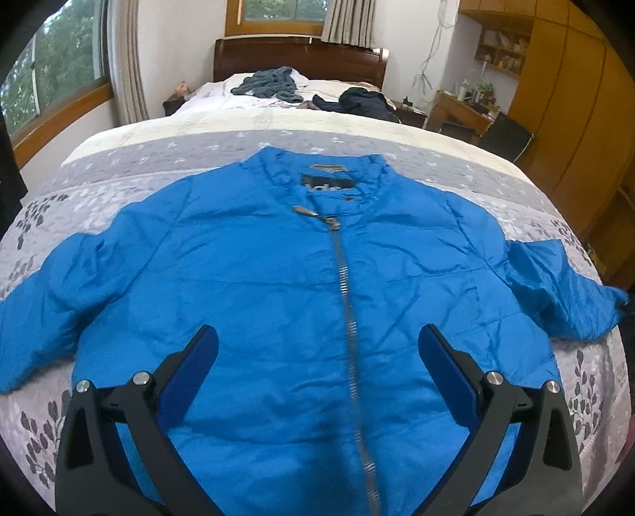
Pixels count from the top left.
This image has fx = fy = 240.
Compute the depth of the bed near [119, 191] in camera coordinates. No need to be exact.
Approximately 285 millimetres.
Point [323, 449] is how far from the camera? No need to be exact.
Approximately 125 millimetres.
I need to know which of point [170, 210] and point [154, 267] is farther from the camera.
Point [170, 210].
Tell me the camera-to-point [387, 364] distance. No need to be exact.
Approximately 167 millimetres.
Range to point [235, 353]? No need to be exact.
Approximately 158 millimetres.
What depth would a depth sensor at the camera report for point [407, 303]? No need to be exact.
Approximately 202 millimetres.
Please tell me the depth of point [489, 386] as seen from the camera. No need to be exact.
Approximately 57 millimetres.
